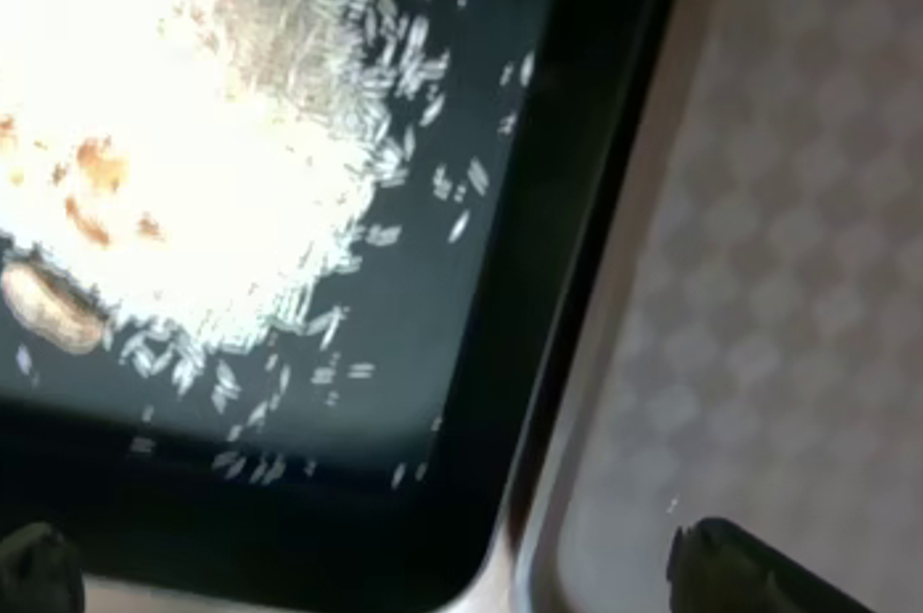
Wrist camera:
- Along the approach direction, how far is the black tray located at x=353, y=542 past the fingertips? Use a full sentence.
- In the pointing direction, the distance still to close between the jaws and the black tray located at x=353, y=542 is 0.098 m.
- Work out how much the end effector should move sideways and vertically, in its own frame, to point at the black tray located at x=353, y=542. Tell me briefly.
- Shift 0.004 m to the left and 0.091 m down.
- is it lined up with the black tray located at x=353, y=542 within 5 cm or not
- Nope.
